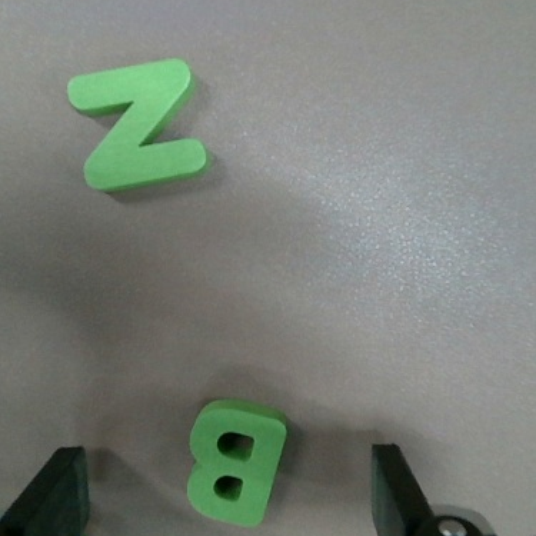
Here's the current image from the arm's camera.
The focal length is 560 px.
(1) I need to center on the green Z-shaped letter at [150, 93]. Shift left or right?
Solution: left
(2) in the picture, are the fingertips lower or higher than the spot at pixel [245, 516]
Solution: higher
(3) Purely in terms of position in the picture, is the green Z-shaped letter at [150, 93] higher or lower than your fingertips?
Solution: higher
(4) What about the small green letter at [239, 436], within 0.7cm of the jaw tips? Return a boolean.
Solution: false
